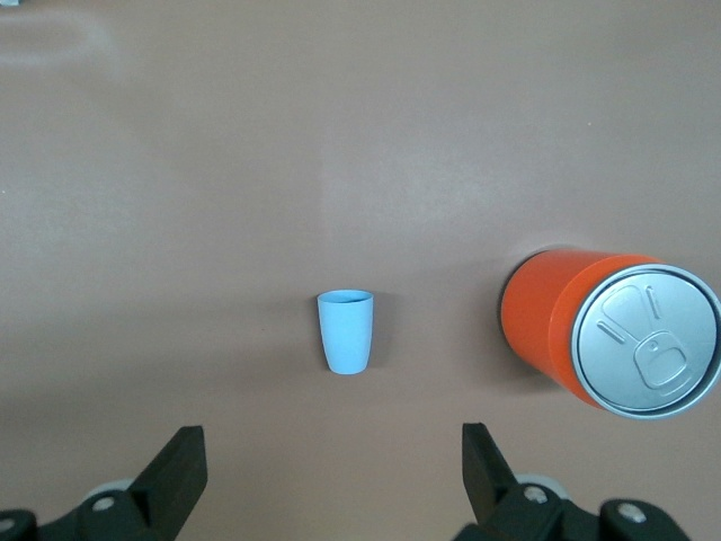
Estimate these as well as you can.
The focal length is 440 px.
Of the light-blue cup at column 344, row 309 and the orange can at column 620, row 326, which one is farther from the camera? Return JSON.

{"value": "light-blue cup"}

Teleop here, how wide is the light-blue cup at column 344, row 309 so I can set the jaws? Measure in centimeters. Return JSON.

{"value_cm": 6.9}

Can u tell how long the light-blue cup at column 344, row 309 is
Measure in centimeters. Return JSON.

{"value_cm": 12.1}

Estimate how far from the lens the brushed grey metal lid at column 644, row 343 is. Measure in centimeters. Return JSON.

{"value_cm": 45.3}

